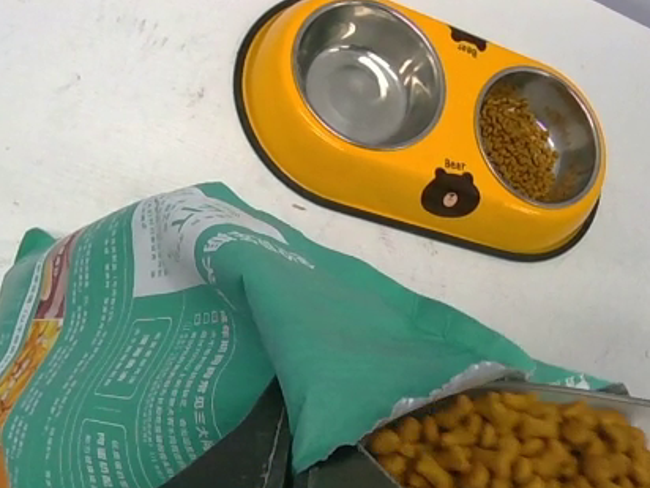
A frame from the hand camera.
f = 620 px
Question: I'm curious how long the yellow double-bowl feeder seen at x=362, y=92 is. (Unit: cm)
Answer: approx. 35.2 cm

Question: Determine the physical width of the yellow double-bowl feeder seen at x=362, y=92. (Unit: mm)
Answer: approx. 187 mm

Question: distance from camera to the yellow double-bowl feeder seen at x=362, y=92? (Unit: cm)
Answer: approx. 55.8 cm

